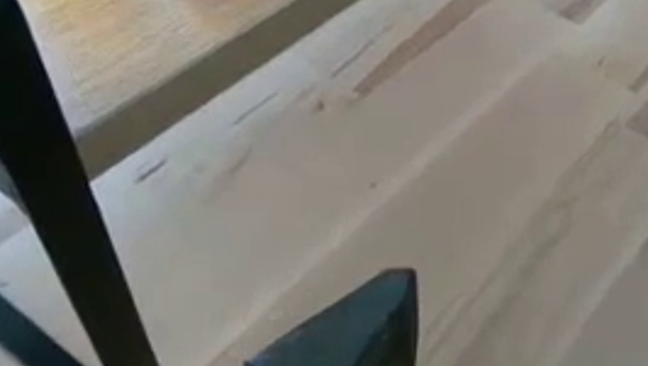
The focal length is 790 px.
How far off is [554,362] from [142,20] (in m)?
0.185

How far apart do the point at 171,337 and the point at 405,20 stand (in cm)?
19.0

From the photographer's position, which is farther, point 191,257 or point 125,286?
point 191,257

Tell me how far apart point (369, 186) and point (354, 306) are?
0.232m

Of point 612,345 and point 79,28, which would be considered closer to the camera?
point 79,28

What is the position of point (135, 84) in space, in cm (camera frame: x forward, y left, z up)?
(15.1, 3.2, 1.8)

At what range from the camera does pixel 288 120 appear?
34.7cm

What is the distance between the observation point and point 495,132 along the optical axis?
1.120 feet

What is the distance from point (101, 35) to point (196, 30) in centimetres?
1.7

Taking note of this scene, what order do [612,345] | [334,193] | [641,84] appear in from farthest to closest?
[641,84] > [334,193] > [612,345]

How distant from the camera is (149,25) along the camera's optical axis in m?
0.161

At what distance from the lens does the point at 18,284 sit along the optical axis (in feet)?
0.986

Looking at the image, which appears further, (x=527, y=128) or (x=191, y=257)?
(x=527, y=128)

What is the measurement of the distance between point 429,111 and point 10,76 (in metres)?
0.243

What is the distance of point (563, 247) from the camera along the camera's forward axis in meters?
0.302

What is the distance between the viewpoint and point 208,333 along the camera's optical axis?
11.25 inches

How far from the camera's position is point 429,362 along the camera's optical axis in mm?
275

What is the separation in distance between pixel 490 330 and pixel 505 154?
0.281 feet

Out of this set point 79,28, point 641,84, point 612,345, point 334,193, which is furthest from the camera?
point 641,84

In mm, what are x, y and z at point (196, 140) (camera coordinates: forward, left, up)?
(341, 49, 17)

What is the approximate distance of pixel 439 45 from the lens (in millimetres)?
376

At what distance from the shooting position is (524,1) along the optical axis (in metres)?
0.399

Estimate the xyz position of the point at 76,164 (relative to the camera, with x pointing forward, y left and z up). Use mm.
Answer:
(143, 39, 3)
